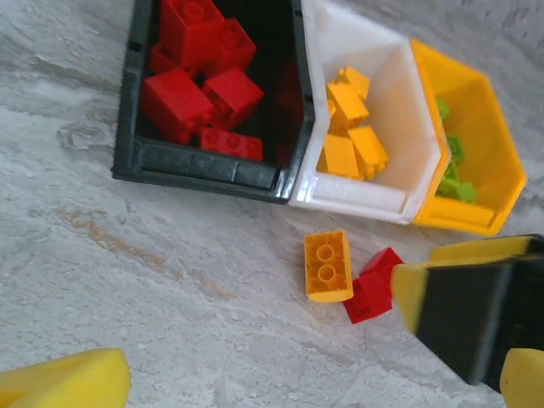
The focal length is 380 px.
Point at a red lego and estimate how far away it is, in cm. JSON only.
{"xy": [172, 100], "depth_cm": 26.1}
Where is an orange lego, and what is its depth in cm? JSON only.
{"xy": [329, 285], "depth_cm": 28.0}
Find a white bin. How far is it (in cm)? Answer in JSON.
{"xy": [341, 38], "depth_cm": 35.0}
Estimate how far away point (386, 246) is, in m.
0.351
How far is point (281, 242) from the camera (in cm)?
29.9
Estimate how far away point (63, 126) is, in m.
0.252
